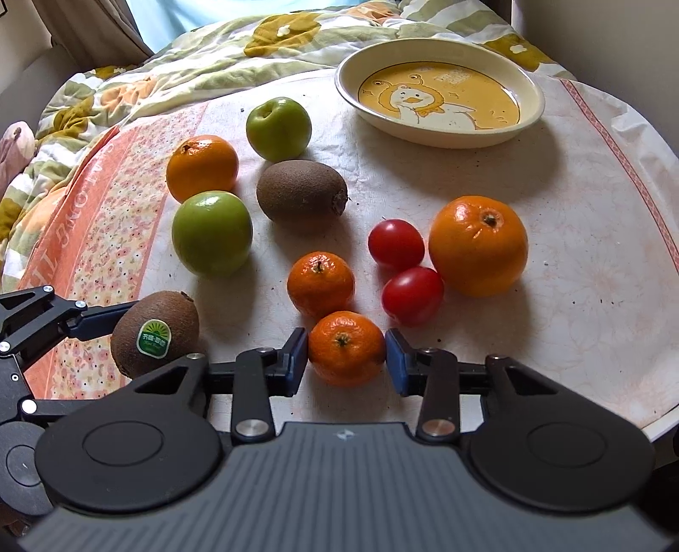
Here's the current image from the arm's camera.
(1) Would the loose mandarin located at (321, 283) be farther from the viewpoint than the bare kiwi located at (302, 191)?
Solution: no
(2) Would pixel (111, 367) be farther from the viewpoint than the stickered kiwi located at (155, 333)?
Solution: yes
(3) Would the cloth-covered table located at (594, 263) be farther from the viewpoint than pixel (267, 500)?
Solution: yes
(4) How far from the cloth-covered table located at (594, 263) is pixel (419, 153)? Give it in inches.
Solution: about 6.4 inches
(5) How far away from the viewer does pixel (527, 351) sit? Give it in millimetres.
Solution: about 154 millimetres
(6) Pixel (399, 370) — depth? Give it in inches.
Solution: about 4.0 inches
